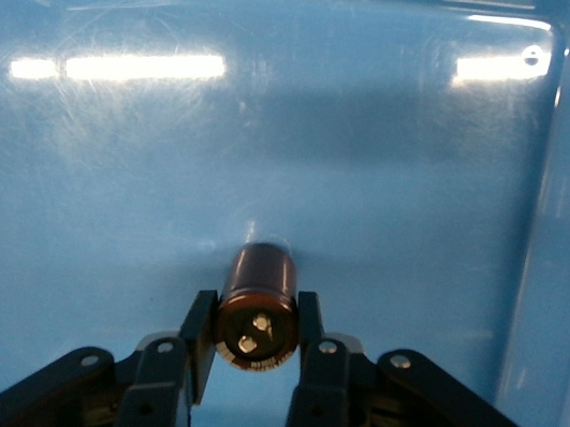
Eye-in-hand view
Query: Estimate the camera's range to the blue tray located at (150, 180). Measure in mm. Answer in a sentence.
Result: The blue tray located at (150, 180) appears at a camera distance of 179 mm.
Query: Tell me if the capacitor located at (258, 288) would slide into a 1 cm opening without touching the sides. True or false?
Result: False.
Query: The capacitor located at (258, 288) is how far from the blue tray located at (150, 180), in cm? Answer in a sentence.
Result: In the real scene, the blue tray located at (150, 180) and the capacitor located at (258, 288) are separated by 7.0 cm, point to point.
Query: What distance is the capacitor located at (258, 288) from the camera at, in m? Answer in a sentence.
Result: The distance from the camera to the capacitor located at (258, 288) is 0.144 m.
